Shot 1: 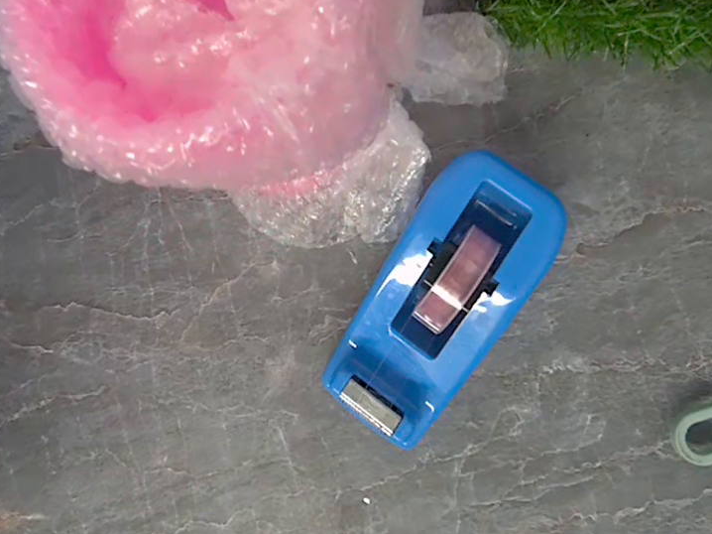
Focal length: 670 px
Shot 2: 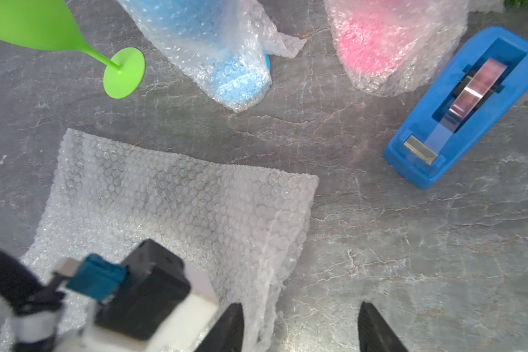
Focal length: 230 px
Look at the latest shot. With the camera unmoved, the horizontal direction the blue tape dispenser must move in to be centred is left.
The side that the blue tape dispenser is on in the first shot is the right.
